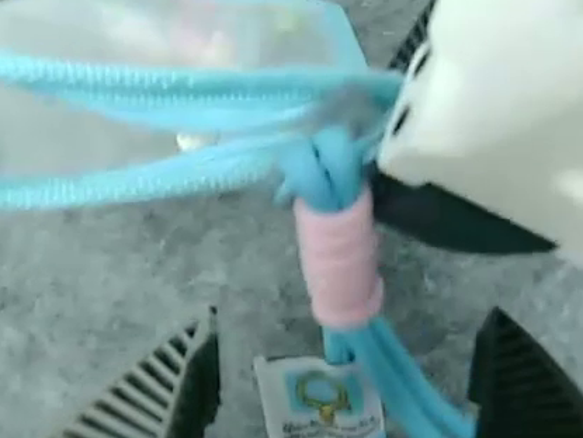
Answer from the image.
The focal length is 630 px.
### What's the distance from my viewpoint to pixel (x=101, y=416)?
9.4 centimetres

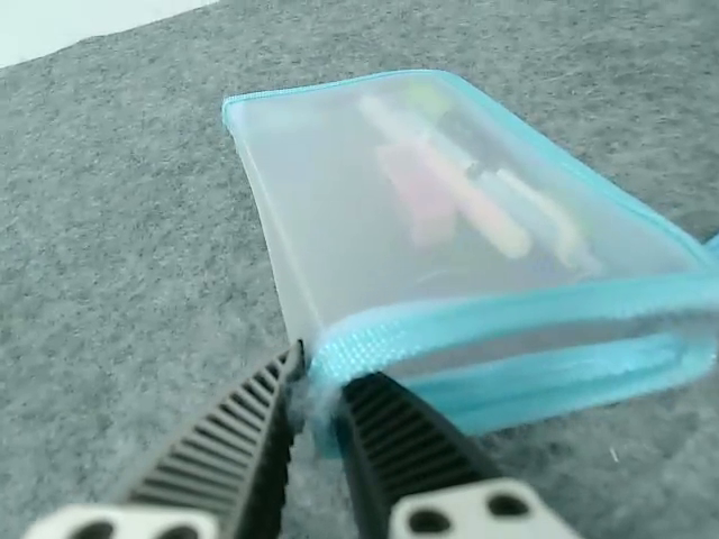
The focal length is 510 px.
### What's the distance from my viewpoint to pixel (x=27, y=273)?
25.9 centimetres

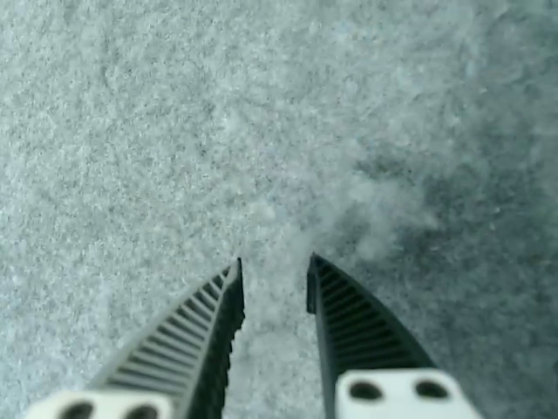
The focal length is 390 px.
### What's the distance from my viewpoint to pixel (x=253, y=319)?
16.1 centimetres

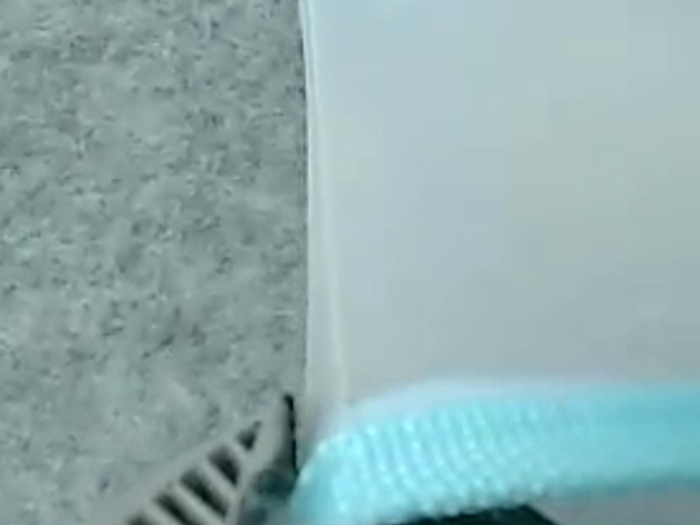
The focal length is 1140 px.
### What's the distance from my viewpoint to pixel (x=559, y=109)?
21.1 centimetres

